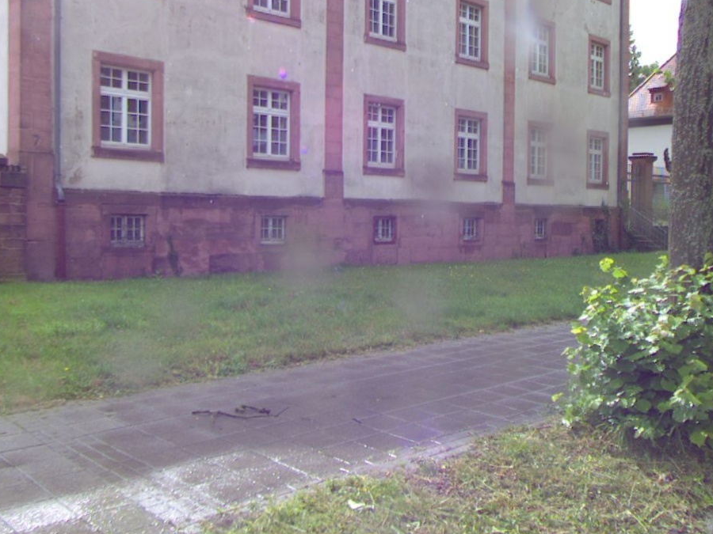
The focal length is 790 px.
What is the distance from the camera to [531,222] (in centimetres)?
2567

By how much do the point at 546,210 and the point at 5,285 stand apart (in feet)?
61.1

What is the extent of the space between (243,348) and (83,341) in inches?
62.5

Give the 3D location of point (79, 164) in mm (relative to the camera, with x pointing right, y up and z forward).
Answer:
(-5372, 1914, 14942)

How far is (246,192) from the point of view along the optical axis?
699 inches

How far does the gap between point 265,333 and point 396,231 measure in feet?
43.6

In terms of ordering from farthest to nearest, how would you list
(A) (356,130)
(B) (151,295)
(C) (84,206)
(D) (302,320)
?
(A) (356,130) > (C) (84,206) > (B) (151,295) > (D) (302,320)

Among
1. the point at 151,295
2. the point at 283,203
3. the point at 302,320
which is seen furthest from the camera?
the point at 283,203

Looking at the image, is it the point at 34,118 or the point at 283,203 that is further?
the point at 283,203

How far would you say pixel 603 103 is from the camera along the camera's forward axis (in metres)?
28.6

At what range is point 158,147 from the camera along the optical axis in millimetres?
16090

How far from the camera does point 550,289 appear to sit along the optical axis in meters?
13.5

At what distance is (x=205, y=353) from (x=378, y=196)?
1376cm

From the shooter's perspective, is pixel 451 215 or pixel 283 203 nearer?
pixel 283 203

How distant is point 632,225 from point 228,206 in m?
18.5

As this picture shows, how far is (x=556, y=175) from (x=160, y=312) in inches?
793

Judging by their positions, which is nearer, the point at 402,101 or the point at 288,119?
the point at 288,119

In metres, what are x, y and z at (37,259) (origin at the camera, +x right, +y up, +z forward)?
(-5.95, 0.13, 14.42)

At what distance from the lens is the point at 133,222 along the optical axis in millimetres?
15872

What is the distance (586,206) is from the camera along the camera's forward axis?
28.0 metres

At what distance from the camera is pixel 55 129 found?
1450 centimetres

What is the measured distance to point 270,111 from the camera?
60.1ft

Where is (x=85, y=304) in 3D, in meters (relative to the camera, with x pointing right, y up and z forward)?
(-3.27, -0.43, 9.36)
